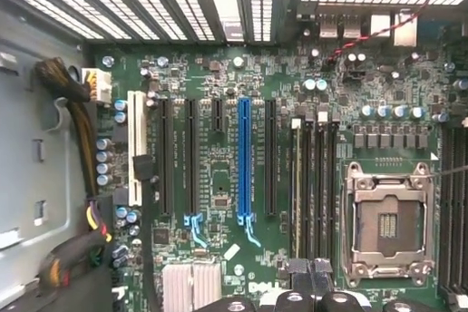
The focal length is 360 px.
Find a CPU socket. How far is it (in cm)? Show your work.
Pixel: (387, 207)
Opposite edges: (387, 174), (387, 277)
Size in the image = 277 - 174 = 103 px
Actual size ~ 8.5 cm
Distance from the camera = focal length * actual size / size in the image = 360 * 8.5 / 103 = 29.7 cm
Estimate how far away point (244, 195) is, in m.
0.28
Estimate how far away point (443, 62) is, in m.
0.29
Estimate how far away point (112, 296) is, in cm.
27.4
